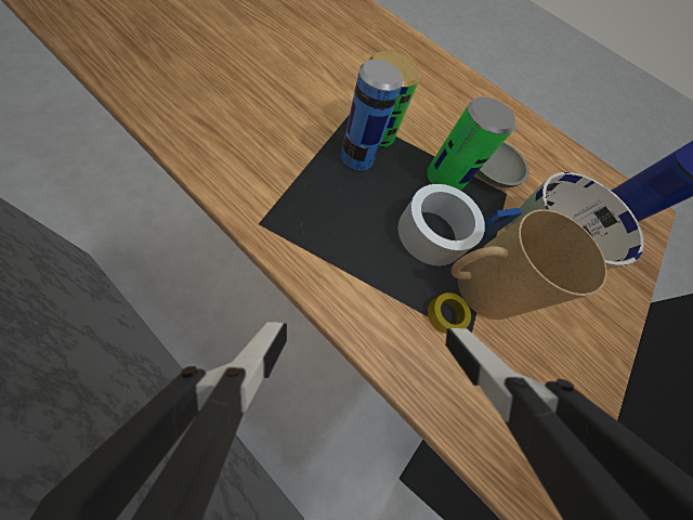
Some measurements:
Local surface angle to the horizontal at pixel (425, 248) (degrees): 90
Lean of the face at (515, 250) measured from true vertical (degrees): 0
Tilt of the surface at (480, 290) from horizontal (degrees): 89
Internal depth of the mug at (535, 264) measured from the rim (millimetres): 112
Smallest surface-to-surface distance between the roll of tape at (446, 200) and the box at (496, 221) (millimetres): 5
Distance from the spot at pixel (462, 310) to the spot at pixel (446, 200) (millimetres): 154
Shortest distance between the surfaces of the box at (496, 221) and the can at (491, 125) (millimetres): 75
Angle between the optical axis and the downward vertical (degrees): 27
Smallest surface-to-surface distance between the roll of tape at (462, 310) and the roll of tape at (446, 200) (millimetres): 45
